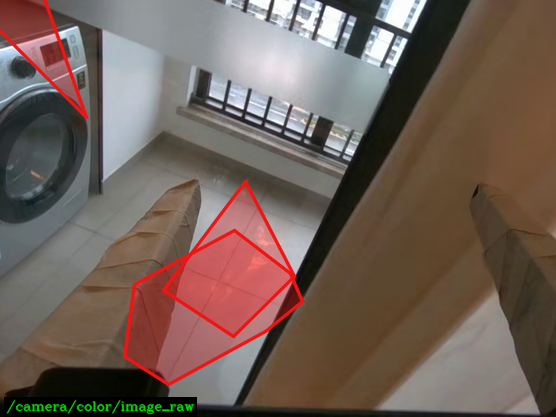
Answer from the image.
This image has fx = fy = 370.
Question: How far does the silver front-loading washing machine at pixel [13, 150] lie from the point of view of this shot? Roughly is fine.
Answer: 1.2 m

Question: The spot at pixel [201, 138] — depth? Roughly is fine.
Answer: 2.2 m

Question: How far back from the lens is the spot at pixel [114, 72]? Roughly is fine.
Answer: 1.6 m

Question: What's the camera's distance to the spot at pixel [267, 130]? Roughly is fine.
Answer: 2.2 m

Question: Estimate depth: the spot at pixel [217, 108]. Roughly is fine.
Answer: 2.2 m

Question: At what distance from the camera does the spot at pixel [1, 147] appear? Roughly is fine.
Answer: 1.2 m

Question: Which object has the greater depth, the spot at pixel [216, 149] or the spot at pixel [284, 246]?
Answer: the spot at pixel [216, 149]

